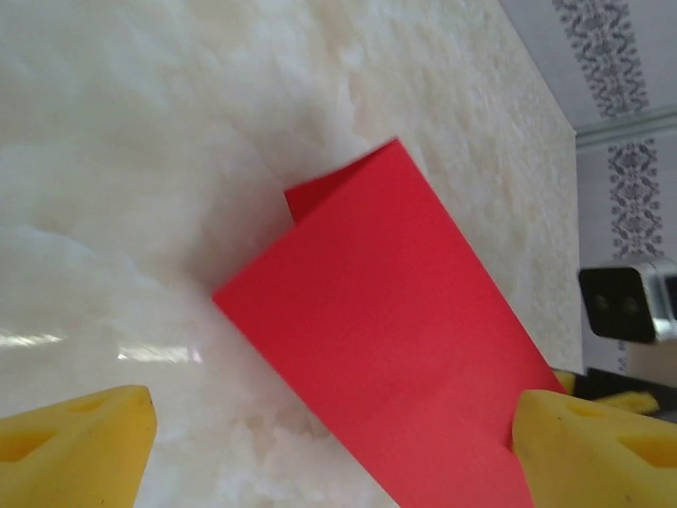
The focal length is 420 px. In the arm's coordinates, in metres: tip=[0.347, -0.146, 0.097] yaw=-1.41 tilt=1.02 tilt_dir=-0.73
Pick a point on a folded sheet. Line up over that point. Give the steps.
Folded sheet: pixel (391, 328)
Spot straight below the gripper: (144, 369)
Offset right in the image ≈ 0.068 m
Offset up in the image ≈ 0.014 m
Image right, in the arm's axes = (cos(yaw), sin(yaw)) = (cos(-1.41), sin(-1.41)) = (0.160, -0.987)
Image up, in the arm's axes = (-sin(yaw), cos(yaw)) = (0.987, 0.160)
Move = offset right · image right + offset up · image up = 0.068 · (0.160, -0.987) + 0.014 · (0.987, 0.160) = (0.025, -0.065) m
Target = tip + move = (0.347, -0.146) + (0.025, -0.065) = (0.372, -0.211) m
Distance to move = √(0.025² + (-0.065)²) = 0.070 m
Lined up to begin with (within 0.02 m)? 0.070 ≥ 0.02, so no
